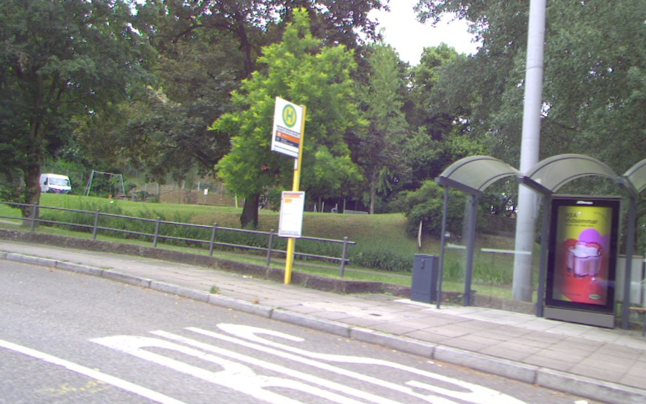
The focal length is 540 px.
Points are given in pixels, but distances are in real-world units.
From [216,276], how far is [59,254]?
378 cm

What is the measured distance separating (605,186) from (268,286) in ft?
42.3

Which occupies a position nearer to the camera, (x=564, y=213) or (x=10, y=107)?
(x=564, y=213)

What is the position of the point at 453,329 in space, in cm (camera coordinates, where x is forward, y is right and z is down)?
(737, 182, 171)

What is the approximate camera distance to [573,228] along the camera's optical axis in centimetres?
934

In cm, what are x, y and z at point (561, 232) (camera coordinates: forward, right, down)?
(942, 432, 52)

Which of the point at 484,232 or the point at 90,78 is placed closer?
the point at 90,78

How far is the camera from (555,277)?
371 inches

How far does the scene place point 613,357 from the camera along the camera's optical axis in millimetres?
6305

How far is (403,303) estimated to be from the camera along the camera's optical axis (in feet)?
33.1

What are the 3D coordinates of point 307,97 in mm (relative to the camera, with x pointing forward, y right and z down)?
(14424, -369, -2590)

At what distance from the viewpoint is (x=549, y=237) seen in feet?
31.2

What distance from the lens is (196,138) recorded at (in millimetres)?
23857

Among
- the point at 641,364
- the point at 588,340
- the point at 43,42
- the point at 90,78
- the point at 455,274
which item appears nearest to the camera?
the point at 641,364

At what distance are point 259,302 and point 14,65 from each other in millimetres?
12509

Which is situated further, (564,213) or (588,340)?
(564,213)

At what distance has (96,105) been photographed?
60.4 feet

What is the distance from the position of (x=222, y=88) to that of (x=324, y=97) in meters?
8.26

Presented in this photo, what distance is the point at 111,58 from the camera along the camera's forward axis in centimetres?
1715

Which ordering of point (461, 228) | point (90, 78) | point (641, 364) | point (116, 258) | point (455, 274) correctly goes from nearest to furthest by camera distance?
point (641, 364) < point (116, 258) < point (90, 78) < point (455, 274) < point (461, 228)

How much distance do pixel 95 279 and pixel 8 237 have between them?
6129mm

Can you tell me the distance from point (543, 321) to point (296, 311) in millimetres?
4561

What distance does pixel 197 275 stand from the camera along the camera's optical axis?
1098 cm
